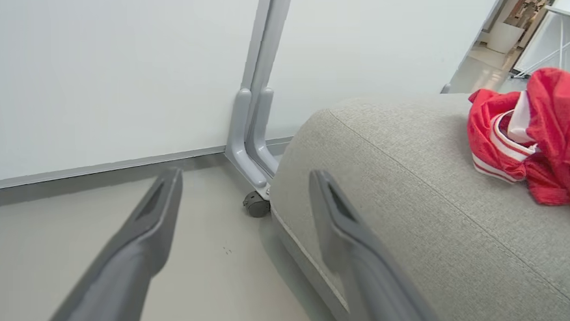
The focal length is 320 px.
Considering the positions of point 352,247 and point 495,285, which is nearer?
point 352,247

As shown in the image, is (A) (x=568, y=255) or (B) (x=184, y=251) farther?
(B) (x=184, y=251)

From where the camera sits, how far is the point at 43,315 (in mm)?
423

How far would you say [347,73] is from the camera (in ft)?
3.082

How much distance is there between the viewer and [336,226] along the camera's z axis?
86 millimetres

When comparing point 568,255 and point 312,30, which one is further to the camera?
point 312,30

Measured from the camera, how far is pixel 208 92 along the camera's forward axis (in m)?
0.681

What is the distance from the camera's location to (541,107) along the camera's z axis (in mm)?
399

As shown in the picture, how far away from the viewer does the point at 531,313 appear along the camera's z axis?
32.3cm

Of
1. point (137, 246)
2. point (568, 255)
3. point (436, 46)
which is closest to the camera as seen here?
point (137, 246)

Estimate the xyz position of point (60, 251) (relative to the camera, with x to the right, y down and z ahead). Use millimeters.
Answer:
(-398, 163, 511)

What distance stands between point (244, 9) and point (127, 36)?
0.236m

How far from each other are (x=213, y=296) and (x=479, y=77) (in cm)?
345.9

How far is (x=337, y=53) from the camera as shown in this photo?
868 millimetres

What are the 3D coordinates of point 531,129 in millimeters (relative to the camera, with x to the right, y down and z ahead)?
(276, -35, 394)

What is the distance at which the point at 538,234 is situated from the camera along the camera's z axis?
1.173 feet

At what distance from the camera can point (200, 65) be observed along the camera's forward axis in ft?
2.072

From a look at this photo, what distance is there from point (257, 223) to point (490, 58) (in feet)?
14.395

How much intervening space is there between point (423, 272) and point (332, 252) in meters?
0.345

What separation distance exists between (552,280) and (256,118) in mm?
608

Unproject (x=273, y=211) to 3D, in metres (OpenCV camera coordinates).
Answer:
(-0.022, 0.098, 0.612)

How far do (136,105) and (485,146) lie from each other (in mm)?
561

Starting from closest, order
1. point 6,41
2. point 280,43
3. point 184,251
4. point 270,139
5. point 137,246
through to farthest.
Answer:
point 137,246 → point 6,41 → point 184,251 → point 280,43 → point 270,139
